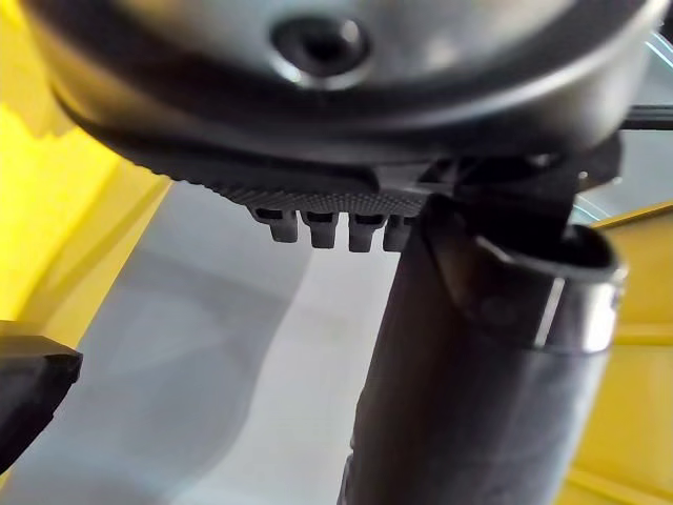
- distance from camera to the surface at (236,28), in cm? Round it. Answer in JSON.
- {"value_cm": 4}
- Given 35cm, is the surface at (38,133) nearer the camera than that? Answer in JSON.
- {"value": true}
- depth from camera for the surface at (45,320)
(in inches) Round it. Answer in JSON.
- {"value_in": 12}
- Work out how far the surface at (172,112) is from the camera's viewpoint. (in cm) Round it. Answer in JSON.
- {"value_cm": 5}
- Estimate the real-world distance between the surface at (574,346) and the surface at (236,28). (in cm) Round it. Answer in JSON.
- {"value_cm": 6}
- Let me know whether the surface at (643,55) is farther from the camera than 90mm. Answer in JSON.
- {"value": false}
